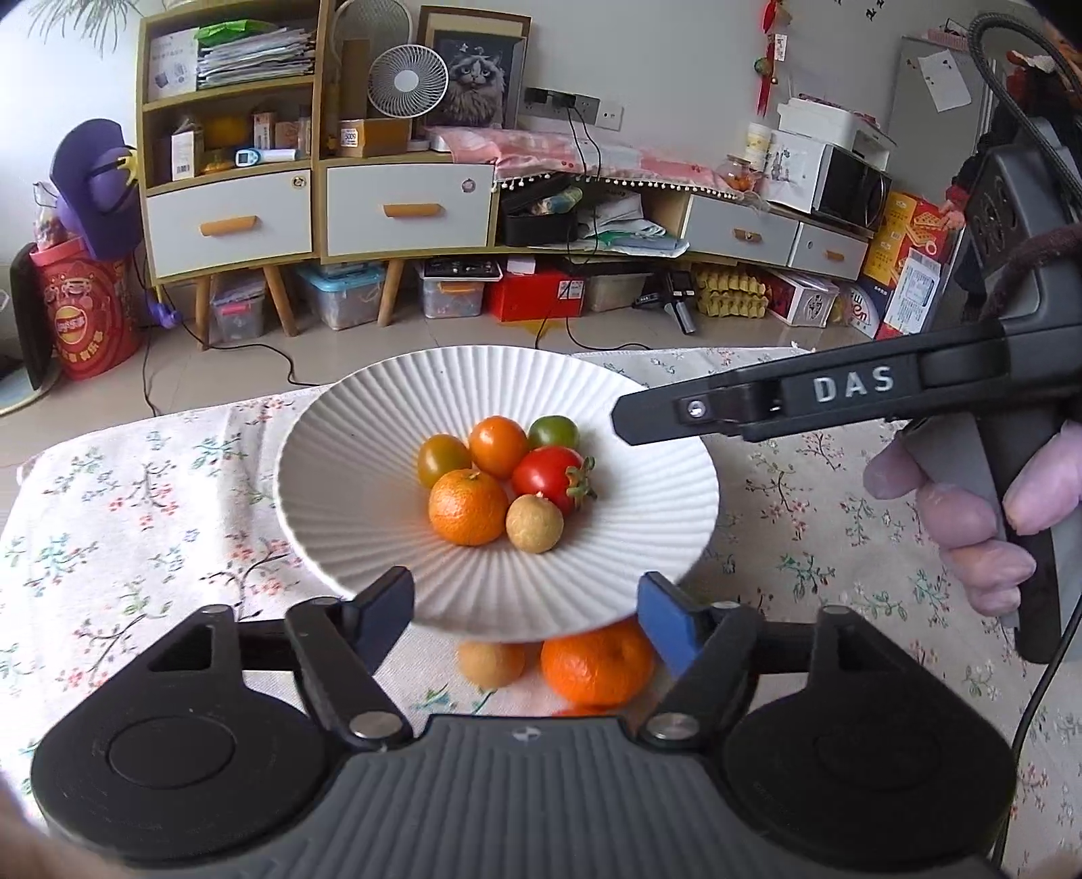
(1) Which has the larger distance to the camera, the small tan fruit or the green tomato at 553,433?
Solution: The green tomato.
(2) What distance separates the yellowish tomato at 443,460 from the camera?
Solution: 10 inches.
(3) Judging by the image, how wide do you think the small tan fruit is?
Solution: 1 inch.
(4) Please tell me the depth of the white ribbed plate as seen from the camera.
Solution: 9 inches.
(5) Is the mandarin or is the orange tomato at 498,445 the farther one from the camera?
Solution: The orange tomato.
